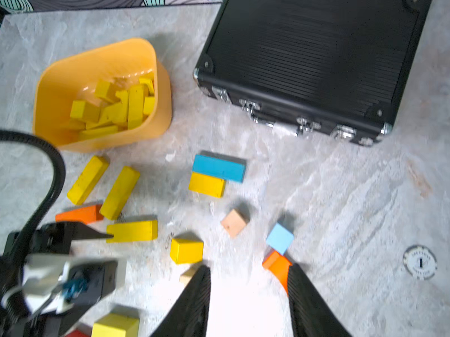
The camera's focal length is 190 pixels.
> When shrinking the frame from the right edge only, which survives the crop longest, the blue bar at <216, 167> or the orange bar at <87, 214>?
The orange bar
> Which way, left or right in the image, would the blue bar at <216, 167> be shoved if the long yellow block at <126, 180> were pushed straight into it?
Right
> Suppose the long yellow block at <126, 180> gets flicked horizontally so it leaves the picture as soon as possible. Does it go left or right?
Left
